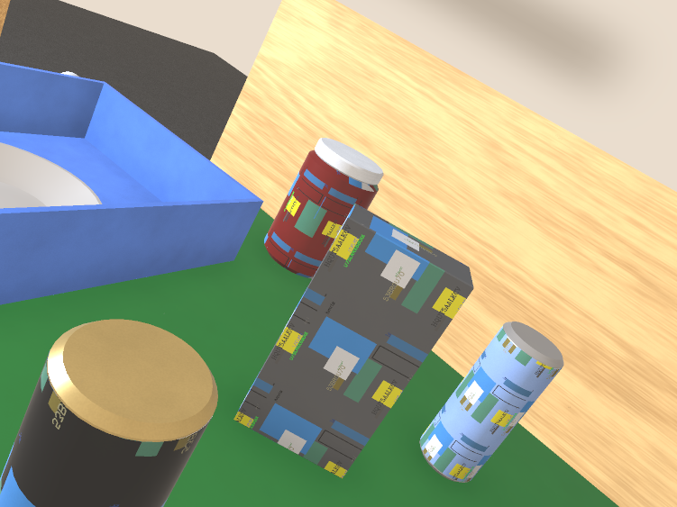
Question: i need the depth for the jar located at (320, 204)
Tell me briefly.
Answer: Close to 63 centimetres.

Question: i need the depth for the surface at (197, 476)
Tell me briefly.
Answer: I'd estimate 35 centimetres.

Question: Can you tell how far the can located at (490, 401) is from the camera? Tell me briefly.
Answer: Close to 44 centimetres.

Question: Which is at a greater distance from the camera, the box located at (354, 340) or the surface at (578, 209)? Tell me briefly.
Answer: The surface at (578, 209) is further.

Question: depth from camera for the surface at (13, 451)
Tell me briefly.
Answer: About 22 centimetres from the camera.

